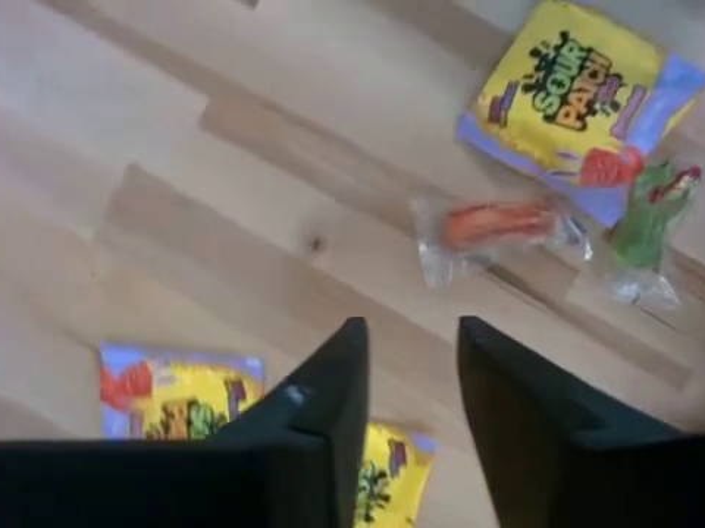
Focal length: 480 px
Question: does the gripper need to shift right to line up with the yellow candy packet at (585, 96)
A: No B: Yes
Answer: B

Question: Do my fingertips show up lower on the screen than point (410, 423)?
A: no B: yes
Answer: A

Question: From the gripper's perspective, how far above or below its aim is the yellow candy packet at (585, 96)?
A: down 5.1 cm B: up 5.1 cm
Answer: B

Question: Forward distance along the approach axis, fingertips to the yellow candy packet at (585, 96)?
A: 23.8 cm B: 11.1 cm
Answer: B

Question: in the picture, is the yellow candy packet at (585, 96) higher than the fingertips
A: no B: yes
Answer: B

